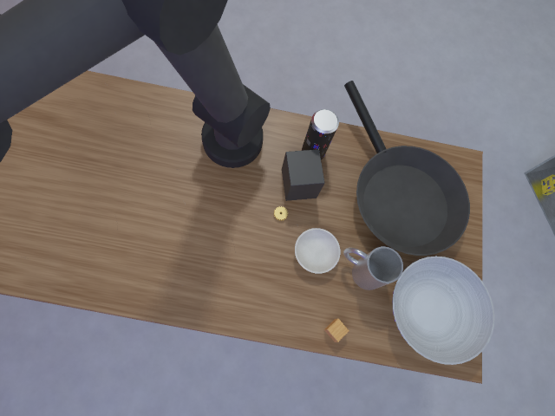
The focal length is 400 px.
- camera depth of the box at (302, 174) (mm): 759
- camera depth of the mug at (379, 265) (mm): 802
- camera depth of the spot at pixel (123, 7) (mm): 354
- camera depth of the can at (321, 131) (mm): 742
